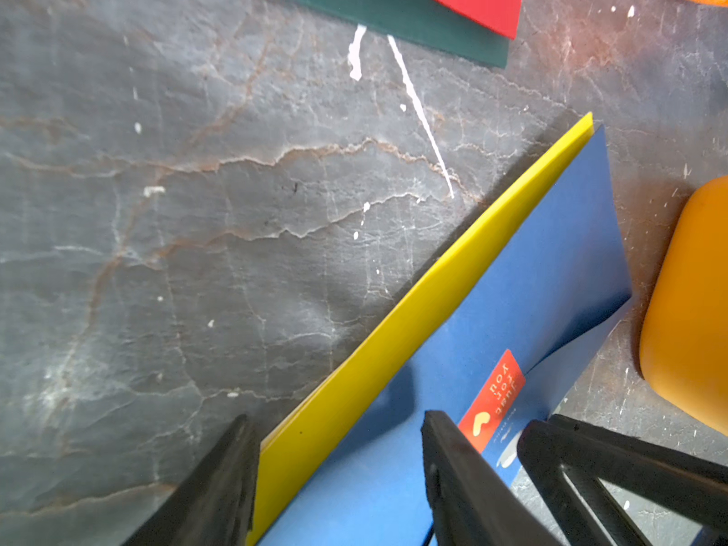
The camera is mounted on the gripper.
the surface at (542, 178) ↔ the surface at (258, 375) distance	14.1 cm.
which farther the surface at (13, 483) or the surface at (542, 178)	The surface at (542, 178).
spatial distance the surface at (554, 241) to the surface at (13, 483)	19.5 cm.
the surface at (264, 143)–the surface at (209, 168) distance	1.7 cm.
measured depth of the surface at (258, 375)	9.5 cm.
